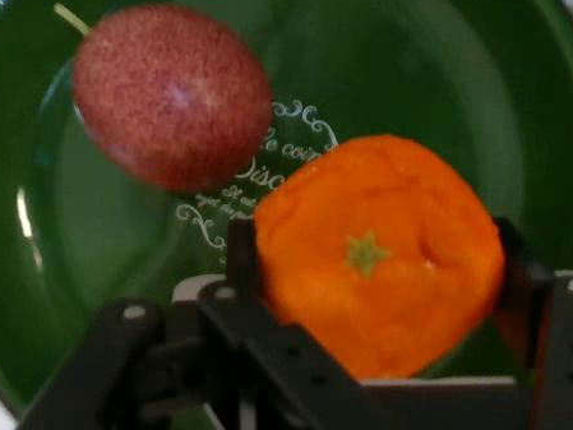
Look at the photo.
The physical width of the speckled dark-red round fruit at (x=170, y=91) comes out to 6.4 centimetres.
The orange fruit at (x=380, y=253) lies at a distance from the green plate at (x=431, y=9) of about 13.8 centimetres.
Given the green plate and the speckled dark-red round fruit at (x=170, y=91), the farther one from the lens is the green plate.
As far as I can tell, the orange fruit at (x=380, y=253) is 15.6 centimetres from the camera.
